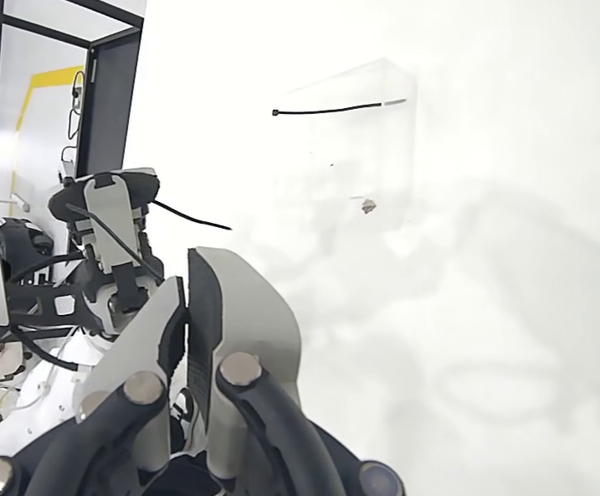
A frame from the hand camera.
Depth-wise, which is further back, point (x=269, y=232) or point (x=543, y=2)? Answer: point (x=269, y=232)
Say how far point (x=410, y=275) is from point (x=500, y=199). I need it in centimetres. Number only. Answer: 7.8
How far back from point (x=500, y=199) is point (x=215, y=56) along the optical axis? I need it in centimetres. Number only. Answer: 16.9
